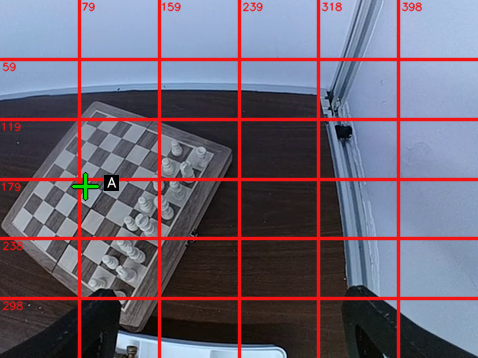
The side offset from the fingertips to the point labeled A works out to 8.5 inches left.
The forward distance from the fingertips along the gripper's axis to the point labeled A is 10.5 inches.
